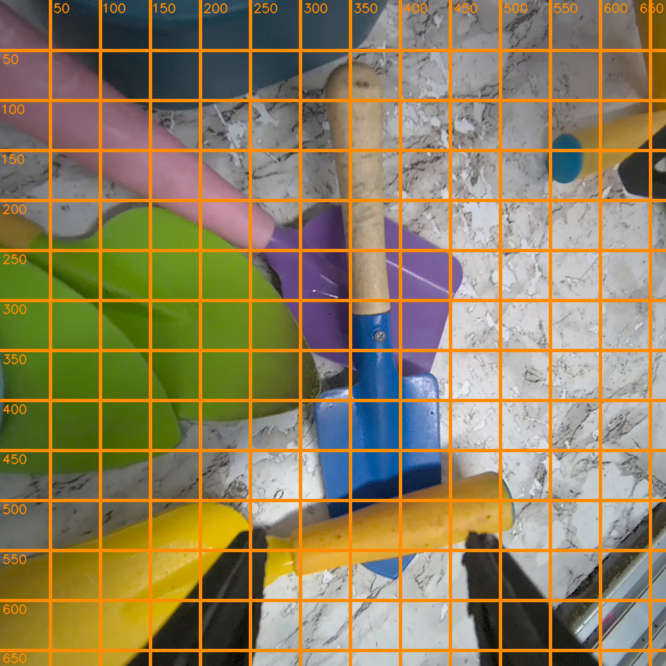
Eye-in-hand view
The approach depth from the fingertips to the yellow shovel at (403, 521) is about 5 cm.
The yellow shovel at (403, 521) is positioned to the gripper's right.
